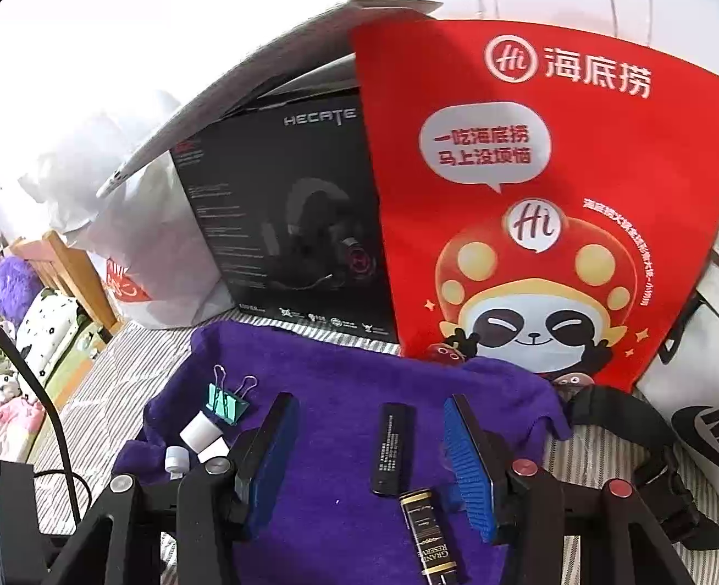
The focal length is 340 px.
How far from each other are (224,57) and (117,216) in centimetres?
21.6

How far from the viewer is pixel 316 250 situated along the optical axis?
0.952 ft

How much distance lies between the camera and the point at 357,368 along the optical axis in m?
0.285

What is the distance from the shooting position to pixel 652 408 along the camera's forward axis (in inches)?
7.46

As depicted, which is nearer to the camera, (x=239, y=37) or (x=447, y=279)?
(x=447, y=279)

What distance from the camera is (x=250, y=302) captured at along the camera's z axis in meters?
0.385

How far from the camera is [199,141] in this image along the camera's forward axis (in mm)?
252

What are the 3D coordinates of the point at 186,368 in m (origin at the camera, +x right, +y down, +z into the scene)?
(-0.179, 0.076, 0.309)

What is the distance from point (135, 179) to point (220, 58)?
17.2 centimetres

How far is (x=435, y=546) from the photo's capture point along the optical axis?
0.172m

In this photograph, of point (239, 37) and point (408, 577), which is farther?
point (239, 37)

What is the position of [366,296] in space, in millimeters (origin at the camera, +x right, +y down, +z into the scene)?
(6, 3, 304)

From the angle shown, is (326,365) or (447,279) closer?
(447,279)

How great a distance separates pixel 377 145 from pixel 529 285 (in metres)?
0.132

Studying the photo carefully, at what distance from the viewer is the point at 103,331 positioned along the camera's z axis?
596mm

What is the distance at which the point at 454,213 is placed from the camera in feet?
0.662

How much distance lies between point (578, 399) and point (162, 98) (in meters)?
0.582
